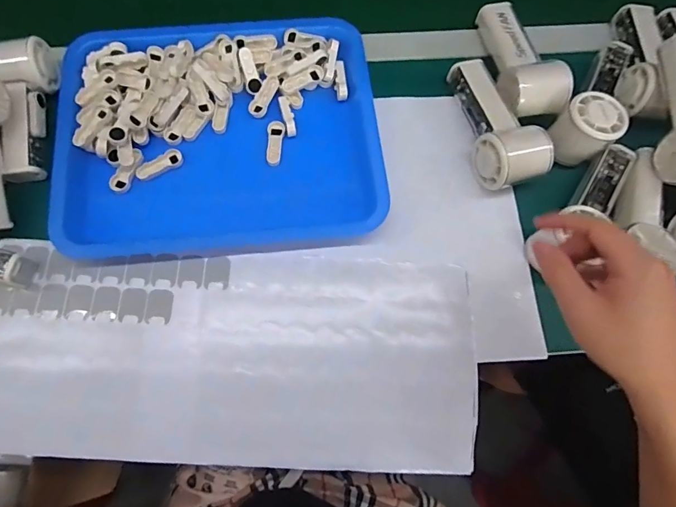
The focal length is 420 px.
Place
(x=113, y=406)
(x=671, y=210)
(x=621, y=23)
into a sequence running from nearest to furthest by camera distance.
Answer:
1. (x=113, y=406)
2. (x=671, y=210)
3. (x=621, y=23)

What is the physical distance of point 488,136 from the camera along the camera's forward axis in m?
0.434

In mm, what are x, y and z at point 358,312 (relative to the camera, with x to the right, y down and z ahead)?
(17, 57, 417)

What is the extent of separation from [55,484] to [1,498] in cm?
11.7

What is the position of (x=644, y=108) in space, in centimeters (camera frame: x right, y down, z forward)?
(32.2, -15.5, 47.0)

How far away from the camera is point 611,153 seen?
18.18 inches

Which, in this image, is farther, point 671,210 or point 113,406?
point 671,210

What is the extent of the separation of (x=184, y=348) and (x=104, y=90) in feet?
0.954

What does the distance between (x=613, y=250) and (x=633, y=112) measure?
0.268 metres

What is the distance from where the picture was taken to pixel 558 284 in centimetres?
31.4

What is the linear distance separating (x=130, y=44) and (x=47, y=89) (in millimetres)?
104

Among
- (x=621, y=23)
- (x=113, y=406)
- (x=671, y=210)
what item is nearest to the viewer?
(x=113, y=406)

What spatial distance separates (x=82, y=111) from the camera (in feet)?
1.363

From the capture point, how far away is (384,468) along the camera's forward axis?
1.292 ft

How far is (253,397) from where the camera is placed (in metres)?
0.390

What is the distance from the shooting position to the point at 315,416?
39.4 cm

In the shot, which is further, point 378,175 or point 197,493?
point 197,493

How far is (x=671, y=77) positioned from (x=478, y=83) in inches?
6.92

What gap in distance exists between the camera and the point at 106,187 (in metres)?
0.417

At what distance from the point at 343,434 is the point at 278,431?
0.060 m

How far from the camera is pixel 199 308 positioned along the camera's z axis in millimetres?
405

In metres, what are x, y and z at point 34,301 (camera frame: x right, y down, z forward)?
(-0.301, 0.048, 0.391)

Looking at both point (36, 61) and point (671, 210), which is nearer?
point (36, 61)
